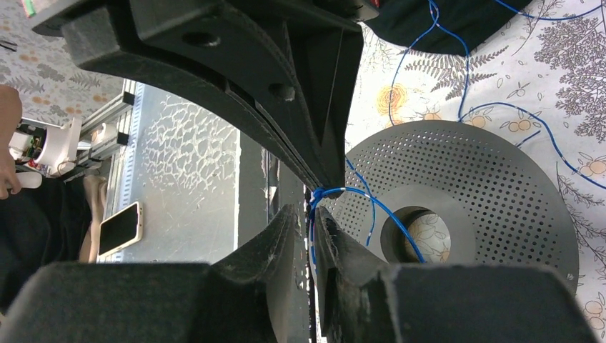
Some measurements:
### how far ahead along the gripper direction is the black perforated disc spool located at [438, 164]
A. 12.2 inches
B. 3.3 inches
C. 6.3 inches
B.

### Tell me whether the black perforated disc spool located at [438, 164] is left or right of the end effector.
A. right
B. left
A.

